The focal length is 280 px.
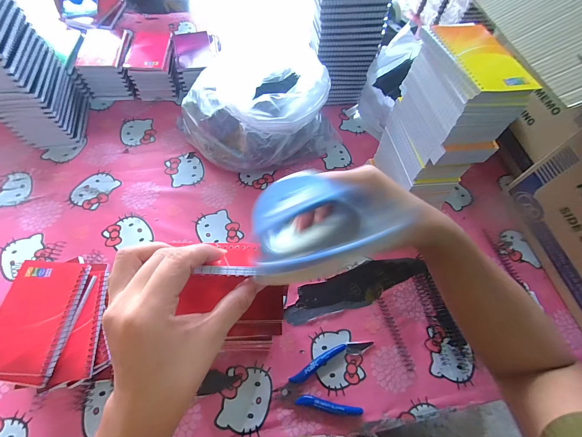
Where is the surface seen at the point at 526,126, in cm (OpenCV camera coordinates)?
(48.5, -19.0, 57.2)

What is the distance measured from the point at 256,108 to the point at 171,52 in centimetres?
37.3

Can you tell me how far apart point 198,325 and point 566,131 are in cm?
69.1

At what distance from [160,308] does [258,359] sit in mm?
299

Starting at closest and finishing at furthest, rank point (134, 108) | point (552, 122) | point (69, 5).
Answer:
point (552, 122) → point (134, 108) → point (69, 5)

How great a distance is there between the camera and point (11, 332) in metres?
0.34

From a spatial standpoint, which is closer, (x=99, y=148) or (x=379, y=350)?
(x=379, y=350)

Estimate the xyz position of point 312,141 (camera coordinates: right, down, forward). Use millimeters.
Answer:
(44, -158, 573)

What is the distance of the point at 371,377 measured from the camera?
414 millimetres

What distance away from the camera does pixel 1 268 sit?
462mm

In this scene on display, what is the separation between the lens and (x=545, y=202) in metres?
0.49

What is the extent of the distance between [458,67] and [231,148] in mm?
350

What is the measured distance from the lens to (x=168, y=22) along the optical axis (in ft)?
2.69

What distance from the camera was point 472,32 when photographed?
13.80 inches

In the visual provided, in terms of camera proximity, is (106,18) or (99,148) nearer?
(99,148)

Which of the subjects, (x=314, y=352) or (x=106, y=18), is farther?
(x=106, y=18)

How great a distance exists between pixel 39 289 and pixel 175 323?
0.32m

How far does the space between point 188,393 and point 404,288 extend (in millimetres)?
399

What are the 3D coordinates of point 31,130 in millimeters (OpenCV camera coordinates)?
(-502, -171, 538)

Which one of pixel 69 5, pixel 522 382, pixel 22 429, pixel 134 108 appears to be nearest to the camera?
pixel 522 382

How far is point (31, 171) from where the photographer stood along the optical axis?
550mm

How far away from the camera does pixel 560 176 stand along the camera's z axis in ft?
1.52

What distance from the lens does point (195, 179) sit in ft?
1.86
